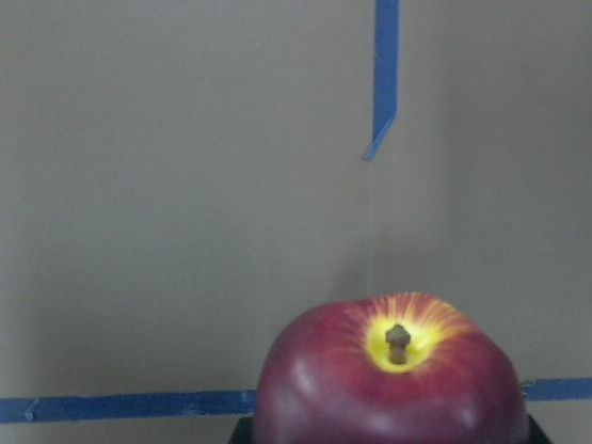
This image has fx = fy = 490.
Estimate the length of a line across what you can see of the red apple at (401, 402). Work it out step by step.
Actual size ~ 9.0 cm
Opposite edges: (256, 402), (523, 402)
Size in pixels = 523 - 256 = 267 px
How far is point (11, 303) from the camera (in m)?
0.189
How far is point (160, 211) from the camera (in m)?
0.194
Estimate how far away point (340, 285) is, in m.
0.205
